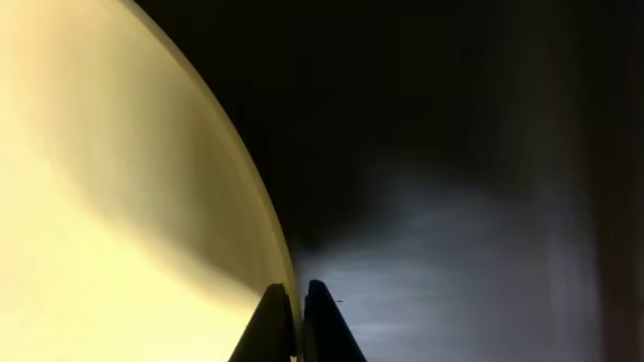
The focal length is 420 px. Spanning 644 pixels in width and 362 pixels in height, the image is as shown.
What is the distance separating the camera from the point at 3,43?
9.7 cm

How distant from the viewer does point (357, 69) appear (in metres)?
0.105

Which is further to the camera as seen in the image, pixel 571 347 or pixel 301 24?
pixel 571 347

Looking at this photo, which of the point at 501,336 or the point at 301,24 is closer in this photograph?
the point at 301,24

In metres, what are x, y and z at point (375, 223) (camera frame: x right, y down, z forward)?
(0.014, 0.011, 0.117)

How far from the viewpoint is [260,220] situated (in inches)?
4.14

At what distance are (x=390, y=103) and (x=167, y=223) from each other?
0.211 feet

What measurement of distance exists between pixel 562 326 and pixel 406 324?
0.138 feet

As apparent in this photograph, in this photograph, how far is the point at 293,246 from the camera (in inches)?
4.73

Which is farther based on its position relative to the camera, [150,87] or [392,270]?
[392,270]

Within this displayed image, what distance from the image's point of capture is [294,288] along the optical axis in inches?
4.33

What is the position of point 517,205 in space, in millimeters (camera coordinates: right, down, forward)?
(50, 6, 113)

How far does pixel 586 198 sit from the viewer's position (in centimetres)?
11.2

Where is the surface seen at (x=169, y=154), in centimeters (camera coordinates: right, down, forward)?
(-3.8, -0.7, 10.2)

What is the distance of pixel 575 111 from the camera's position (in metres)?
0.106

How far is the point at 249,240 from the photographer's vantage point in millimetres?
106

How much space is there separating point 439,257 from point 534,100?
46mm

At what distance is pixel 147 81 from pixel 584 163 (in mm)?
110

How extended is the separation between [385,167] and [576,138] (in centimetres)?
4.7

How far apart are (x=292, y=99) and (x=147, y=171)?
41mm

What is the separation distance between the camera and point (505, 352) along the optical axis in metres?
0.125
